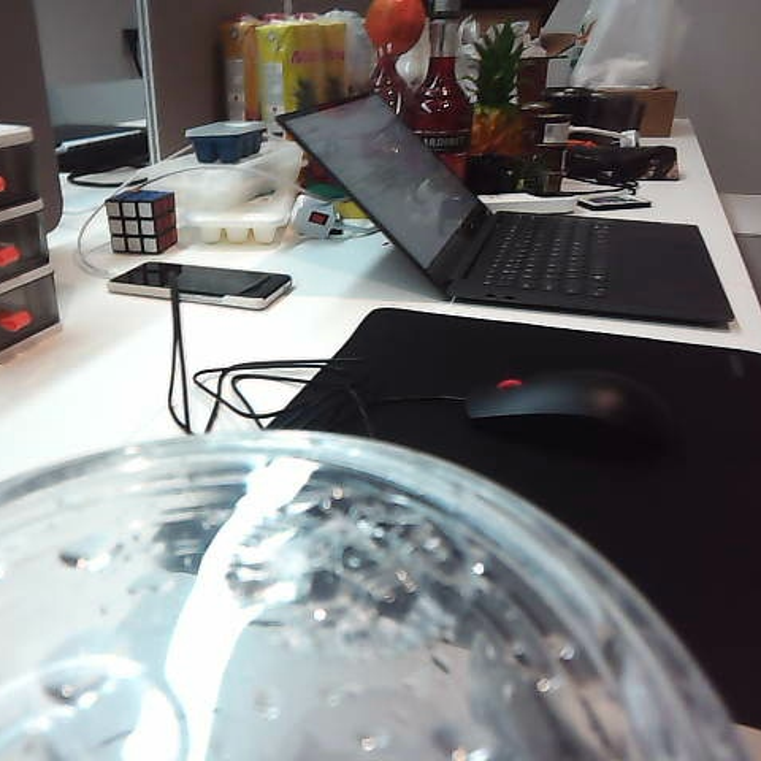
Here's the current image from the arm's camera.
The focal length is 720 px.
the black mouse - width = 2in
farther object (the laptop lid at 411,194 | the black mouse) = the laptop lid
distance camera to the phone at 244,289 = 26in
